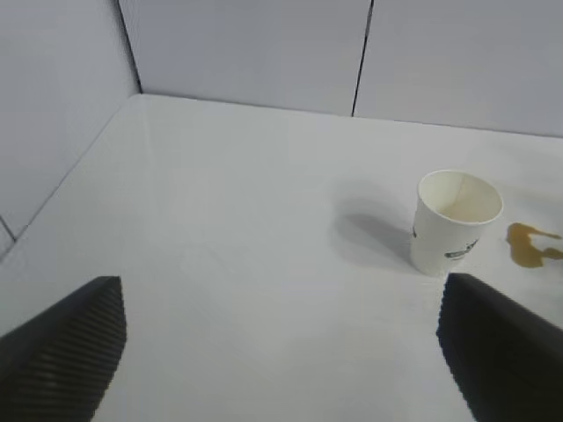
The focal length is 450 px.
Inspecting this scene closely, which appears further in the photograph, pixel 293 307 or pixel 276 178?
pixel 276 178

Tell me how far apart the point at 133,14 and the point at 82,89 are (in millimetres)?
175

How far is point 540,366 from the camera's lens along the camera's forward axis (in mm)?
82

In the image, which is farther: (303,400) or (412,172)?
(412,172)

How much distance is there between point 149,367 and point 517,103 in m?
0.720

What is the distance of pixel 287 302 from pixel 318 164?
270 mm

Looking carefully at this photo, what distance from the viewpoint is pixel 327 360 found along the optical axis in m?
0.479

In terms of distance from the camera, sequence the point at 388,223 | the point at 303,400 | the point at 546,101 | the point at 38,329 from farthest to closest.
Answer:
the point at 546,101 → the point at 388,223 → the point at 303,400 → the point at 38,329

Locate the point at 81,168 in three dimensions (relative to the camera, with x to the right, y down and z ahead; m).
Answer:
(-0.314, -0.047, 0.696)

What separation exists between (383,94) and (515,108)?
0.229m

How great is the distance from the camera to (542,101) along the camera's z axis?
0.789 metres

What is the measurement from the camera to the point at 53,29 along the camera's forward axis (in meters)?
0.622

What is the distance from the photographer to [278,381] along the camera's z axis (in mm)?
461

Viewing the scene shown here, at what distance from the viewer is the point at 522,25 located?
0.703 meters

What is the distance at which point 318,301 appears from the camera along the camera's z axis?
1.750 feet

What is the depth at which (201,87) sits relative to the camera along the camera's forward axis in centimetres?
87.3

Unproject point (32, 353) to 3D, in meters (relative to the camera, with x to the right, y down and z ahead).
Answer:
(-0.045, 0.027, 0.081)

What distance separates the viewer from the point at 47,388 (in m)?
0.086

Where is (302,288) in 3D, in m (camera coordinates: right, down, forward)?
(0.018, 0.108, 0.545)

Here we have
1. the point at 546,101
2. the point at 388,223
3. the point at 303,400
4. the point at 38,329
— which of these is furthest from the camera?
the point at 546,101

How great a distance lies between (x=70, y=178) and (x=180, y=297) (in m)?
0.285

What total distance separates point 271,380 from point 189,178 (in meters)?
0.337

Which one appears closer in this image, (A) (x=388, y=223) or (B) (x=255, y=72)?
(A) (x=388, y=223)
